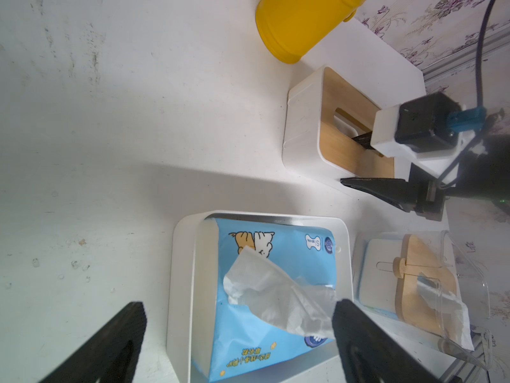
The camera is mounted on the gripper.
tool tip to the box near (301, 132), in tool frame Right 74 mm / up 27 mm / forward 199 mm
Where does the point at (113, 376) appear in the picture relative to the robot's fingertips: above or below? Below
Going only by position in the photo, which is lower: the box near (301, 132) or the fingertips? The fingertips
